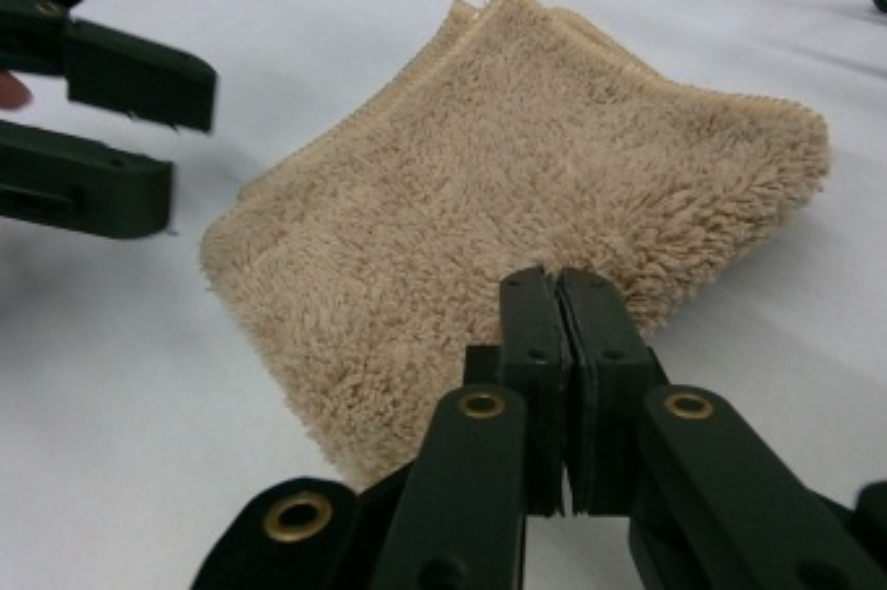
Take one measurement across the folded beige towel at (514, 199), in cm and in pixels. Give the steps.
True span ≈ 12.5 cm
Opposite edges: (285, 389), (662, 78)
Span in pixels = √((662 − 285)² + (389 − 78)²) = 489 px
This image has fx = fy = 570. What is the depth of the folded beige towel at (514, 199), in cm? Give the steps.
Depth = focal length × true span ÷ span in pixels = 570 × 12.5 ÷ 489 = 14.6 cm
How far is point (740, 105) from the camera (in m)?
0.13
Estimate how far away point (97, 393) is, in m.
0.17
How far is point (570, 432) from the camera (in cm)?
7.8
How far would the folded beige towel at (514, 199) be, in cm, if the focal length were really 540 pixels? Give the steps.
Depth = focal length × true span ÷ span in pixels = 540 × 12.5 ÷ 489 = 13.8 cm
